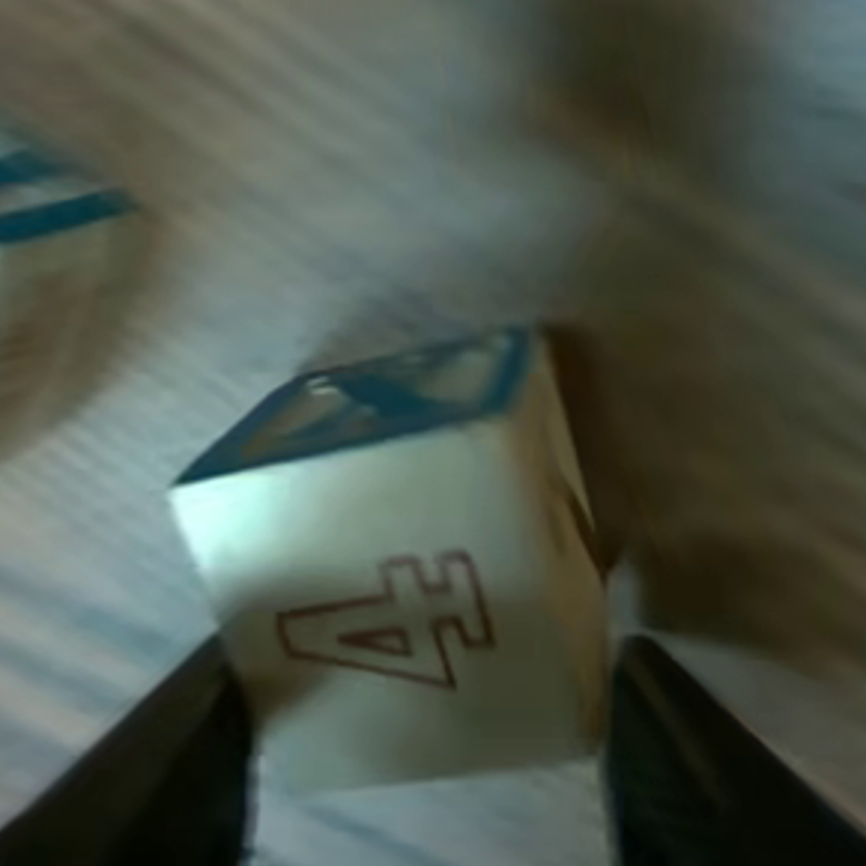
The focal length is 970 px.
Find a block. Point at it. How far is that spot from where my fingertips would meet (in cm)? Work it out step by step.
Where the fingertips would meet: pixel (422, 689), depth ≈ 9.5 cm
Block: pixel (383, 518), depth ≈ 7.6 cm
Forward = object depth − fingertip depth = 7.6 − 9.5 = -1.9 cm
Right of the fingertips ≈ -0.3 cm
Down from the fingertips ≈ -2.0 cm
Straight-line distance = √(forward² + right² + down²) = √((-1.9)² + (-0.3)² + (-2.0)²) = 2.8 cm
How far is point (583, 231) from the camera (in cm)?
9.6
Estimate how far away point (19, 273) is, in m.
0.088
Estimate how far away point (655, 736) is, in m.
0.076
